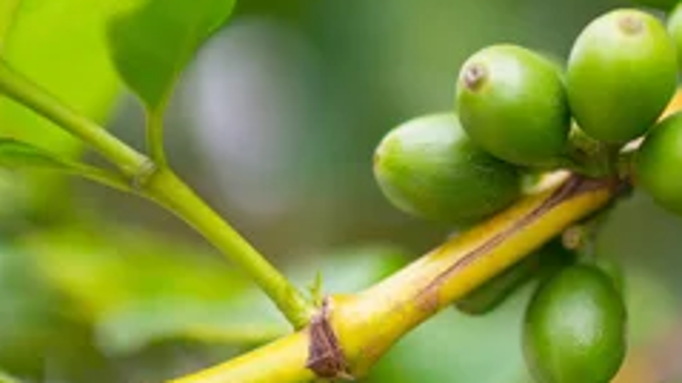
What gripper opening do I need for the green coffee cherry seen at (443, 172)? Use m. Use a full sentence.
From the image, the width of the green coffee cherry seen at (443, 172) is estimated at 0.010m.
What is the real-world size of the green coffee cherry seen at (443, 172) at its longest? Use m. Use a full sentence.
At its longest, the green coffee cherry seen at (443, 172) measures roughly 0.014m.
how far apart the leaf stem seen at (232, 244) and the green coffee cherry seen at (443, 172)
Use m. Use a full sentence.
As the crow flies, the leaf stem seen at (232, 244) to the green coffee cherry seen at (443, 172) is 0.021m.
Looking at this photo, what's the depth of the leaf stem seen at (232, 244)? Use m. Use a full sentence.
The distance from the camera to the leaf stem seen at (232, 244) is 0.224m.
